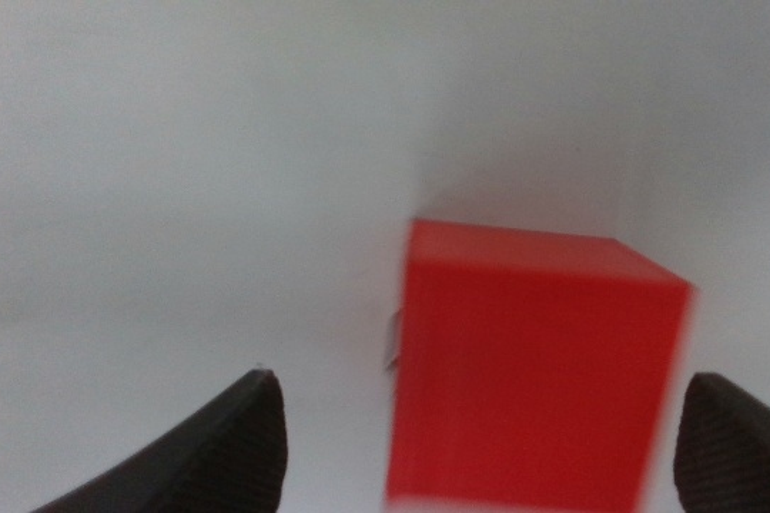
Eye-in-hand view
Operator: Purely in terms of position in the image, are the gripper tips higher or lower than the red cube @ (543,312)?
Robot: lower
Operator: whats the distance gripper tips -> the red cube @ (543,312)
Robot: 0.03 meters
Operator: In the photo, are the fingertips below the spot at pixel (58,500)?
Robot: no
